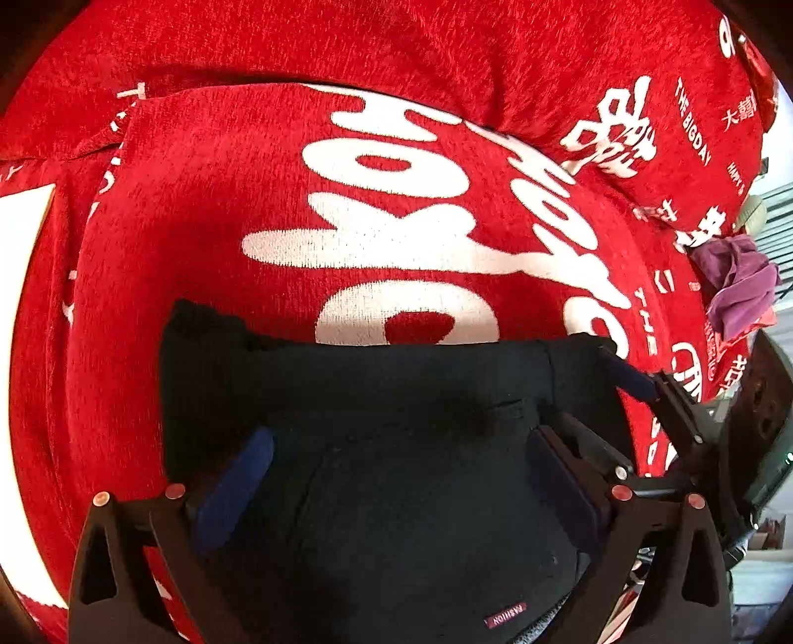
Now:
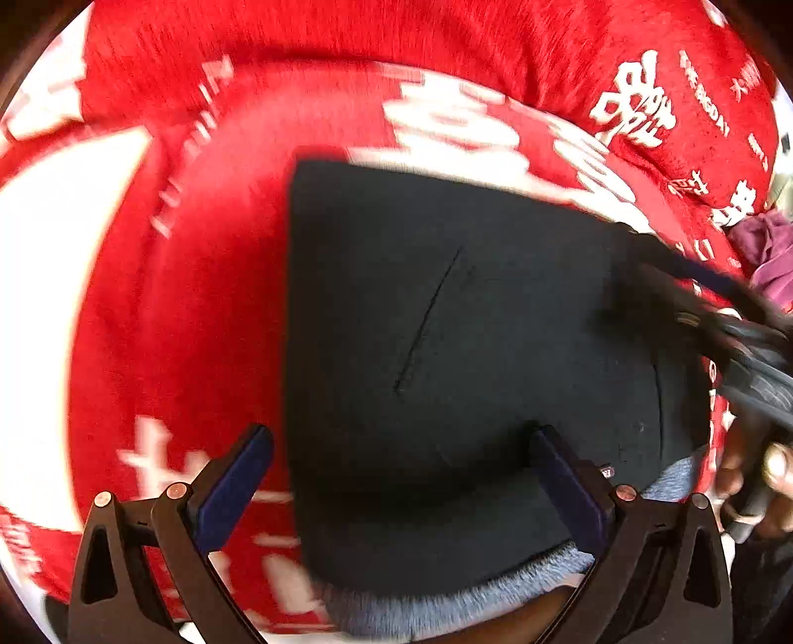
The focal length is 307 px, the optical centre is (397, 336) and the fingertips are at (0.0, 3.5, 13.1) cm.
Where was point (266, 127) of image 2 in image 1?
[173, 172]
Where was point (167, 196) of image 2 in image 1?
[72, 266]
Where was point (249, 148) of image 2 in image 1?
[153, 201]
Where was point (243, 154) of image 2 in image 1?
[147, 208]
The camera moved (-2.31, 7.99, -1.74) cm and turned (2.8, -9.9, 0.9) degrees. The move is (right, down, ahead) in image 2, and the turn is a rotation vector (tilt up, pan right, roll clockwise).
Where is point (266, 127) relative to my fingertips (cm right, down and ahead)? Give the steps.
Same point in image 1: (173, 172)
Lens distortion: too large to triangulate
Depth: about 19.5 cm
Right of the camera: about -11.0 cm
Down from the camera: about -17.5 cm
Offset = (right, down, depth) - fingertips = (-11.0, -17.5, 19.5) - (0.0, 3.5, 13.1) = (-11.0, -21.0, 6.4) cm
Between the fingers? no
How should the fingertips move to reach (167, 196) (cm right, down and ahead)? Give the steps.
Same point in image 1: (72, 266)
Lens distortion: too large to triangulate
Depth: about 17.6 cm
Right of the camera: about -18.6 cm
Down from the camera: about -11.3 cm
Offset = (right, down, depth) - fingertips = (-18.6, -11.3, 17.6) - (0.0, 3.5, 13.1) = (-18.6, -14.8, 4.5) cm
Between the fingers? no
